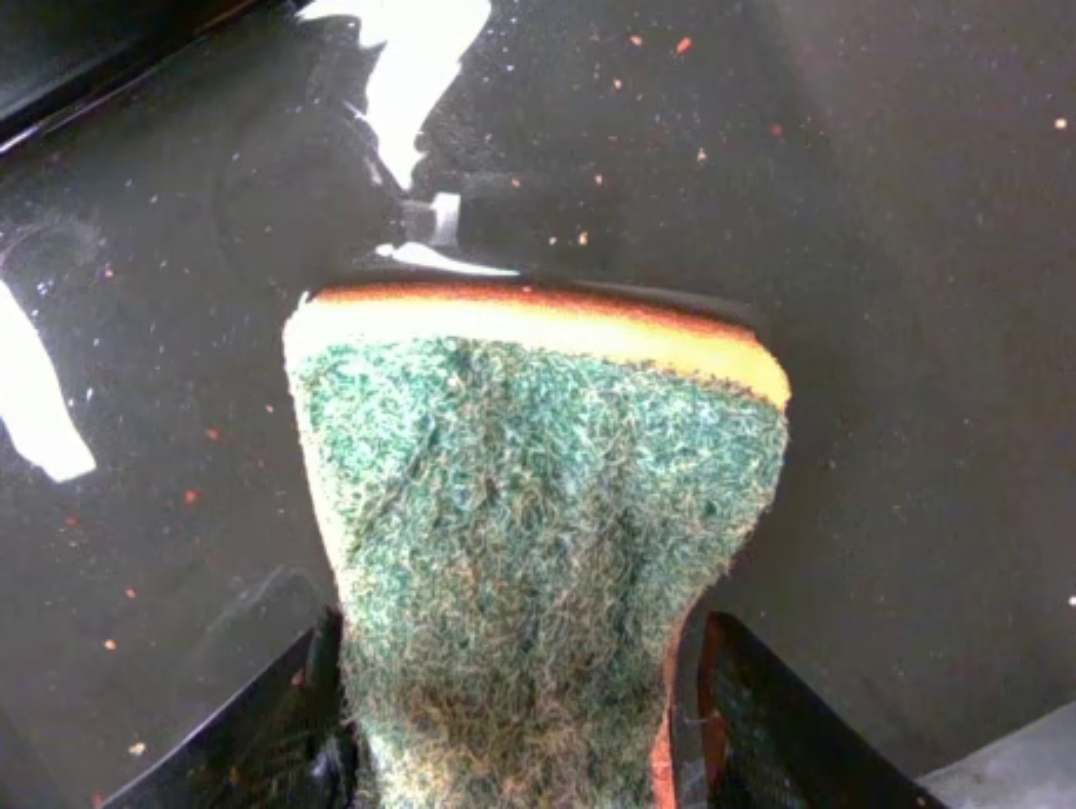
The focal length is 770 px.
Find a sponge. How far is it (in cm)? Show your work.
Position in the image: (543, 424)
Endpoints: (325, 545), (741, 545)
Size in pixels = 741 - 325 = 416 px
Physical size ~ 4.5 cm
Depth = focal length * physical size / size in pixels = 770 * 4.5 / 416 = 8.3 cm
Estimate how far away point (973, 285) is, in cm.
10.7
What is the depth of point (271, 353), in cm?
10.7
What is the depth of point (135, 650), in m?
0.114
